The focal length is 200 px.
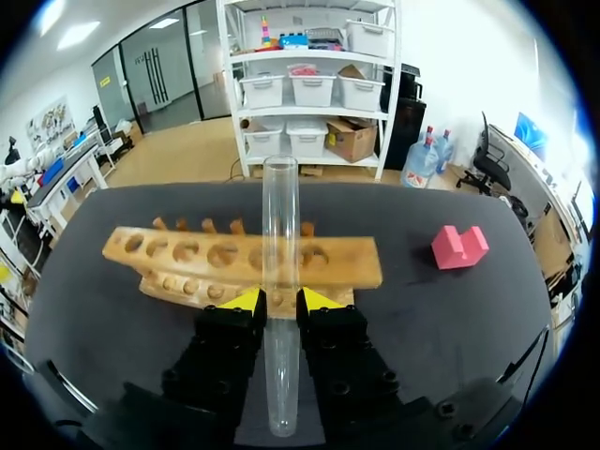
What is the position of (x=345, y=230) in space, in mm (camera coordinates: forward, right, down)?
(248, 75, 16)

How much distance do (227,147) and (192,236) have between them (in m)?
2.229

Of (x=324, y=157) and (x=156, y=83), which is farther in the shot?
(x=156, y=83)

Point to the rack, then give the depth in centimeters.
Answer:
(170, 259), 12.6 centimeters

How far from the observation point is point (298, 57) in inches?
49.71

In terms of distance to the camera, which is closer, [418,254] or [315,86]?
[418,254]

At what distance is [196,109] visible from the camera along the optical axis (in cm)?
281.2

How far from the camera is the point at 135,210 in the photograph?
29.2 centimetres

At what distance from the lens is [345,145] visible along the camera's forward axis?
4.540 ft

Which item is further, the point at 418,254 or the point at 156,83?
the point at 156,83

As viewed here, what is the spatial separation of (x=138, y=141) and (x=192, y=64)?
69.80 inches

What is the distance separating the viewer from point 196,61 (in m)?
2.158

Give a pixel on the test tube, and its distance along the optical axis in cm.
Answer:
[279, 235], 10.8 cm

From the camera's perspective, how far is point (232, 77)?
3.456ft

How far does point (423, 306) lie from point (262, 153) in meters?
1.526

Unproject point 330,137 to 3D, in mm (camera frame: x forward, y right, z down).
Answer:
(1461, 342, -640)

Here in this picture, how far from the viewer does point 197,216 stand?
275 mm

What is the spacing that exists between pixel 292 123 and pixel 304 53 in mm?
604

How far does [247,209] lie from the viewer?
11.05 inches
